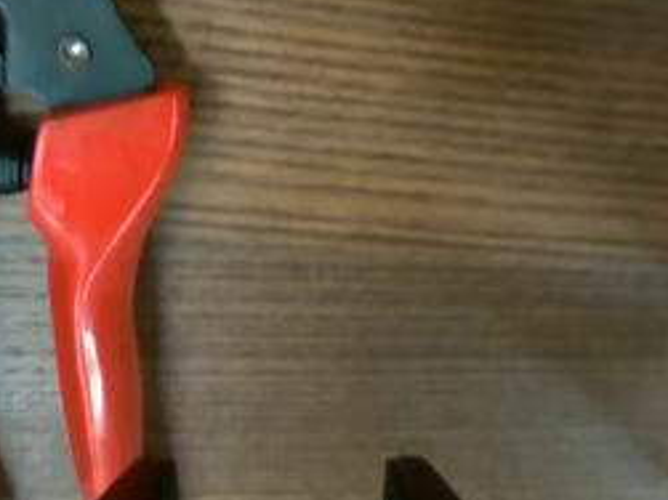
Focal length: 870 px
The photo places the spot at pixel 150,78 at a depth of 0.121 metres.
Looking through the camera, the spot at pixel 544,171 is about 0.148 metres away.
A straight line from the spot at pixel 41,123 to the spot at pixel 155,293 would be 0.037 metres long.
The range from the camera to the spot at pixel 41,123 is 0.127 metres.
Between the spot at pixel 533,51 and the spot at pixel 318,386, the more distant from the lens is the spot at pixel 318,386.
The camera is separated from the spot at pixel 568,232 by 0.154 metres.
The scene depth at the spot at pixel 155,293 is 0.149 metres.
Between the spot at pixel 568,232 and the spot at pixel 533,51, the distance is 0.034 metres.
